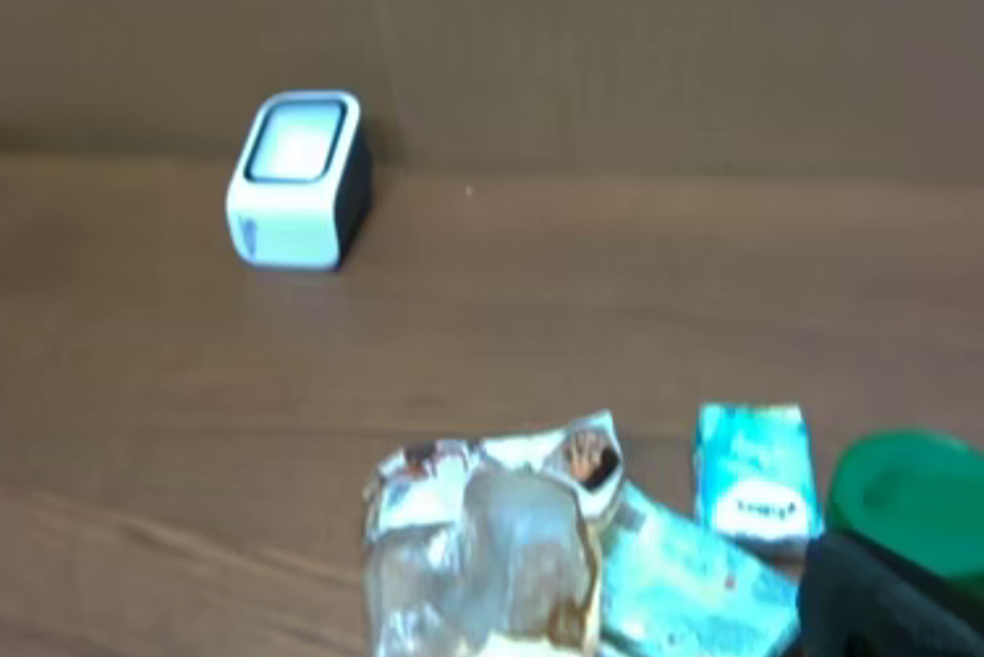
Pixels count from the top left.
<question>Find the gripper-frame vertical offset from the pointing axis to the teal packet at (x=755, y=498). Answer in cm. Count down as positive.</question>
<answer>+20</answer>
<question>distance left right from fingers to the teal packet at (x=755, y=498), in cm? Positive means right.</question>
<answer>+17</answer>
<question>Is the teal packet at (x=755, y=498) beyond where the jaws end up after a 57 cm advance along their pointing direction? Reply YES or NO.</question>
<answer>NO</answer>
